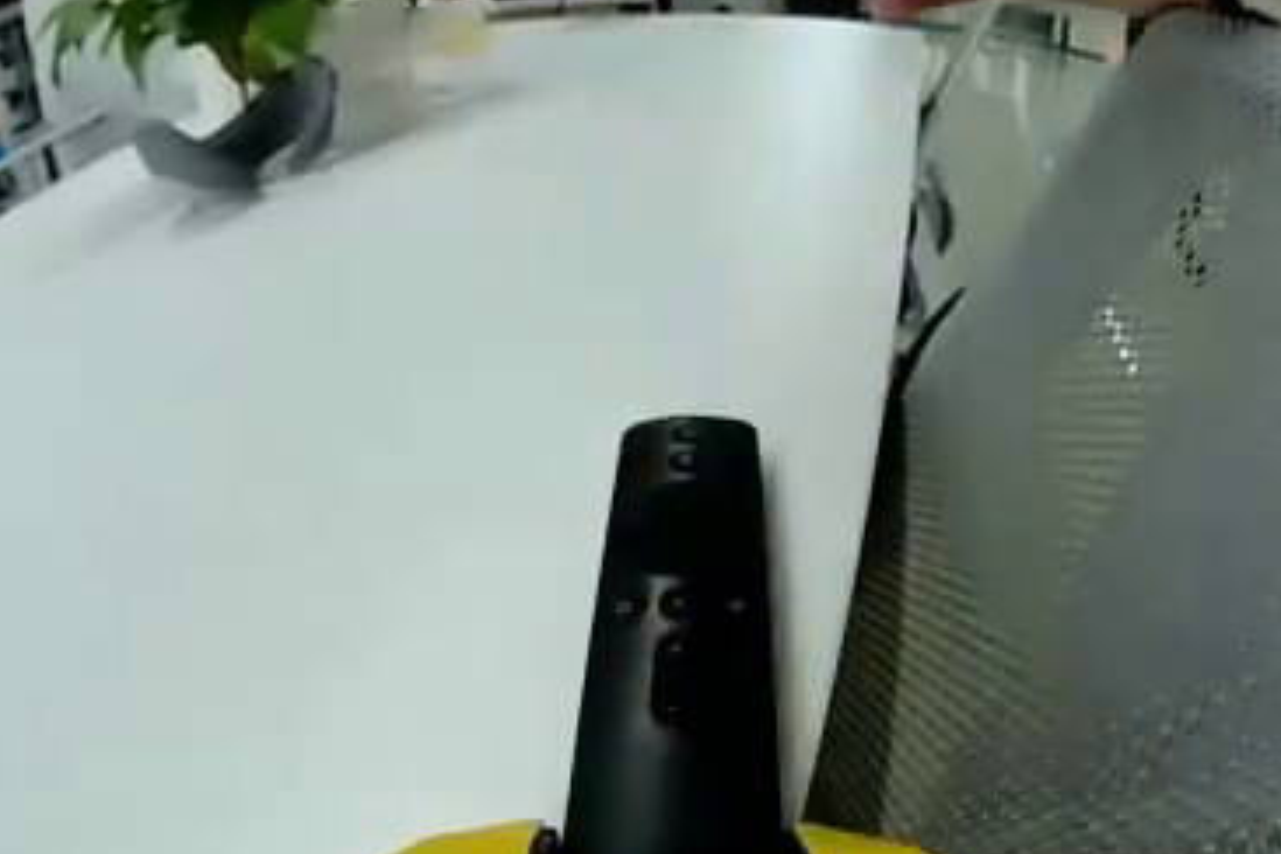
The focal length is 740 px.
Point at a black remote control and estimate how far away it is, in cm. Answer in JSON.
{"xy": [677, 852], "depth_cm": 10.1}
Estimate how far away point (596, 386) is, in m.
0.243
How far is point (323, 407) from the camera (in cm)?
24.0
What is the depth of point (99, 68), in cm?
185.1
